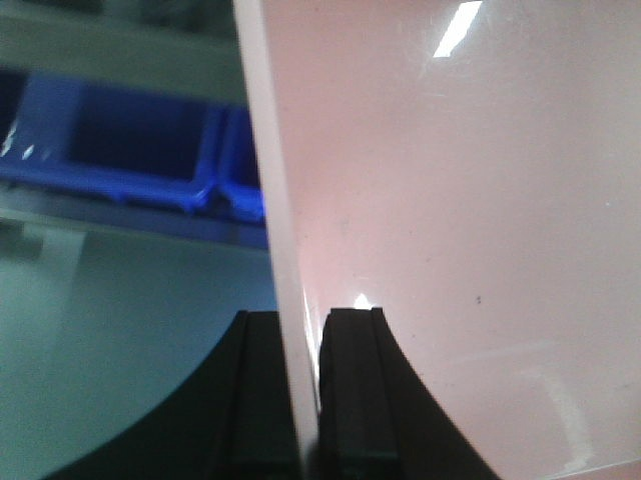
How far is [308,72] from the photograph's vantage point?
19.8cm

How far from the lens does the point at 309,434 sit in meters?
0.074

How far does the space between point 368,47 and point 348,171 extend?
5.0 centimetres

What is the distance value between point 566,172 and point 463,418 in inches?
4.27

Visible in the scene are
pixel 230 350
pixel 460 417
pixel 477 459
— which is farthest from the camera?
pixel 460 417

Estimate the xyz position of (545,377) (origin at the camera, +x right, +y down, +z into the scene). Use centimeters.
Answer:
(9.6, 6.6, 20.2)

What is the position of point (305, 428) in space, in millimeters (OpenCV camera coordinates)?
(-1, 32, 75)

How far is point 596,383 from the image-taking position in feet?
0.673

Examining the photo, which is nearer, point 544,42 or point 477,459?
point 477,459

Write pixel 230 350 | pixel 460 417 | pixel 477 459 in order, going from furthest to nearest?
pixel 460 417
pixel 230 350
pixel 477 459

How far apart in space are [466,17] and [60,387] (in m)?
1.022

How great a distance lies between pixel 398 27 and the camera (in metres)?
0.198

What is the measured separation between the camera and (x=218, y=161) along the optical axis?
0.641 metres

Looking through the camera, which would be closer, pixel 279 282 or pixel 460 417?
pixel 279 282

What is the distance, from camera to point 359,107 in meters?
0.198

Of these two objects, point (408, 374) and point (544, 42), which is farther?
point (544, 42)

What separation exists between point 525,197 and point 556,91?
45 millimetres

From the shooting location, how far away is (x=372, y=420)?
7.4 centimetres

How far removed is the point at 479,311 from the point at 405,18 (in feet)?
0.400

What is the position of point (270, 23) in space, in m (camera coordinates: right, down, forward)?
(-0.016, -0.077, 0.197)

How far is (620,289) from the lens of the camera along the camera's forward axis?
206 millimetres

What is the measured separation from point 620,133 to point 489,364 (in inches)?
4.32

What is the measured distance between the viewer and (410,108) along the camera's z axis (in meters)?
0.199
